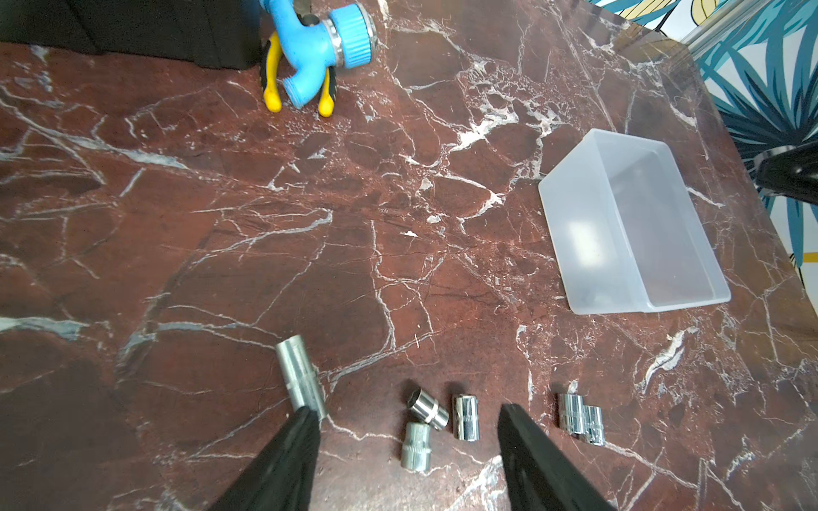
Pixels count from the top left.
(1) If the camera were pointing due north, would the shiny chrome cylindrical socket at 305,391 be east or west of the short socket at 464,403?
(A) west
(B) east
Solution: (A)
(2) Reading this photo left to right like a line of text, which comes first, the short socket at 464,403 or the shiny chrome cylindrical socket at 305,391?
(A) the shiny chrome cylindrical socket
(B) the short socket
Solution: (A)
